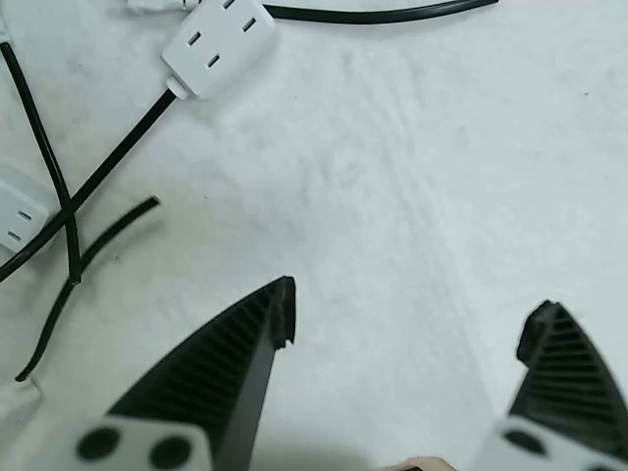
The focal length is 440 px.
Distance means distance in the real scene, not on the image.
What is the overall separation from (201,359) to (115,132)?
0.555 ft

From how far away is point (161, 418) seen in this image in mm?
79

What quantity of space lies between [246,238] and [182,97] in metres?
0.076

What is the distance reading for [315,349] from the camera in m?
0.236

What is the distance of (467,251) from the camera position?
0.711ft

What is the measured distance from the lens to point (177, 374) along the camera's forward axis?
90mm

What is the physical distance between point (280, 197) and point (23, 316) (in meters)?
0.168

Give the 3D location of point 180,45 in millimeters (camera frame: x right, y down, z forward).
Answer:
(-55, -78, 192)

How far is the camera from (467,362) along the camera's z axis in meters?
0.226

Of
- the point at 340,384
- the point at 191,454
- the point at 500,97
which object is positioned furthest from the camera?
the point at 340,384

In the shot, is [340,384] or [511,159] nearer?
[511,159]

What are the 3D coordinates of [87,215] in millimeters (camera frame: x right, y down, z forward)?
(-118, -7, 240)

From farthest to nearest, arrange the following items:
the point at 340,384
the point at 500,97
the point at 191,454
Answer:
the point at 340,384 > the point at 500,97 > the point at 191,454

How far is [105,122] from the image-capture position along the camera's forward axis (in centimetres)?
22.6

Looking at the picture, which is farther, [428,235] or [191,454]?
[428,235]

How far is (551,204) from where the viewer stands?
0.681 ft

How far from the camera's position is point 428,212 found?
21.6 cm

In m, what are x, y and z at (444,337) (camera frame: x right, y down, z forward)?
(0.068, 0.055, 0.225)

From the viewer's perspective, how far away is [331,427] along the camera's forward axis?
241 mm

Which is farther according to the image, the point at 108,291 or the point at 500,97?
the point at 108,291

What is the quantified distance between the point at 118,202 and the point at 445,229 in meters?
0.169

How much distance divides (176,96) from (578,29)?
0.184 meters

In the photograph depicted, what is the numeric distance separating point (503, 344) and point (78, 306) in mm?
228
